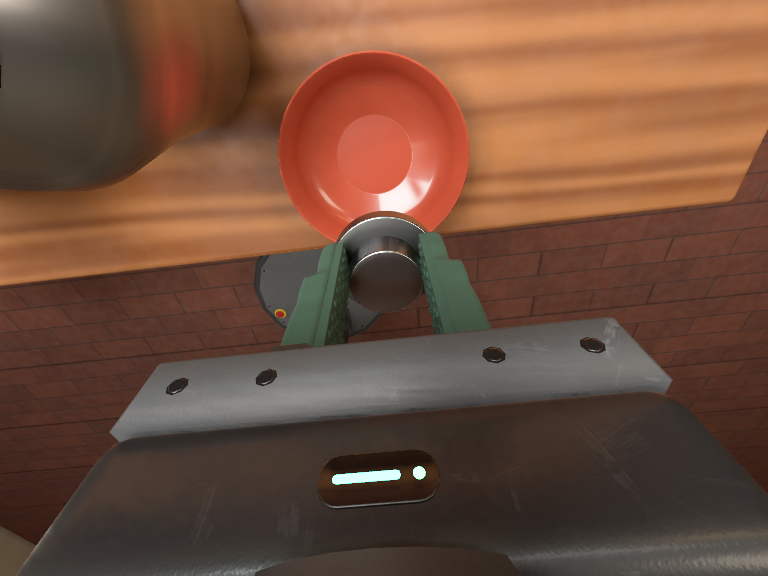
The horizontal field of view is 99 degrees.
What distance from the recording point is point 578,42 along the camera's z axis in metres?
0.320

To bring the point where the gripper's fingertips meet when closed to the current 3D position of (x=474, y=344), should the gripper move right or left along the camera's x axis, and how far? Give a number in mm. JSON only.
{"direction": "right", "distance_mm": 21}

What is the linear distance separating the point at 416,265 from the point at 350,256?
36mm

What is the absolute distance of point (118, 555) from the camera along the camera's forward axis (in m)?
0.047

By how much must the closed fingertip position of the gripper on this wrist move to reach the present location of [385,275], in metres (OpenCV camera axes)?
(0.001, 0.010, -0.009)

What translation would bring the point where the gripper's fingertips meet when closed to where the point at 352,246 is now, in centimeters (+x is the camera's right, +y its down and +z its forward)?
(-1.5, -0.5, 0.0)

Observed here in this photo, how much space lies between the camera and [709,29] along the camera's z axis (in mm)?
316

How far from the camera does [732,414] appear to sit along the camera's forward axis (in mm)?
2283

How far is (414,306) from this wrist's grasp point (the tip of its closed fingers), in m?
1.547

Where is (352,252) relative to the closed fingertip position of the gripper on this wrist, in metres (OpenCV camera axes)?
(-0.016, -0.002, 0.002)

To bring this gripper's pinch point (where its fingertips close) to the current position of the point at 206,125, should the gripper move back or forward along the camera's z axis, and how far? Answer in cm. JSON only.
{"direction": "forward", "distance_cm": 13.0}

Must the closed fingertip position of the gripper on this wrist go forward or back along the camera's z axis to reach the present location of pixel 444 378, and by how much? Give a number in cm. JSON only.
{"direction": "back", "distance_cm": 9.6}

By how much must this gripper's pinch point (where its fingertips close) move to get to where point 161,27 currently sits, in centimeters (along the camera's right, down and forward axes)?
(-11.2, -11.5, 0.2)

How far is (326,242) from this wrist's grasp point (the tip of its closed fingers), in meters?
0.284

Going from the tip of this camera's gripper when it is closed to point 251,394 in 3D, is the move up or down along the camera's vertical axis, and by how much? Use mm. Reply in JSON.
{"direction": "down", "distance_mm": 39}

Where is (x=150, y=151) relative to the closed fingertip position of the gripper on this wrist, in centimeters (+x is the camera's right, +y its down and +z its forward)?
(-14.0, -6.6, 3.3)

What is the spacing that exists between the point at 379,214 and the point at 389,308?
4.7 cm

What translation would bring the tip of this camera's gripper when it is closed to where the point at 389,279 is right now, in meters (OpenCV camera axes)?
(0.003, 0.012, -0.007)

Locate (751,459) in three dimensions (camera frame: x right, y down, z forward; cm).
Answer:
(295.8, 138.1, 262.7)

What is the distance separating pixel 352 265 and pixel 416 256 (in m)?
0.031
